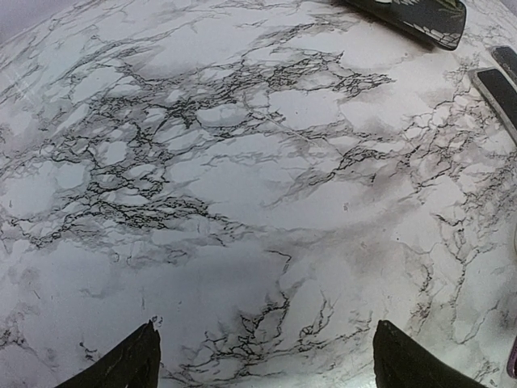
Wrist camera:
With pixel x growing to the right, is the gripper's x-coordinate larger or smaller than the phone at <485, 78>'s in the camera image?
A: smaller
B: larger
A
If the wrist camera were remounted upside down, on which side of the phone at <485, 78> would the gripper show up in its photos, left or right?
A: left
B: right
B
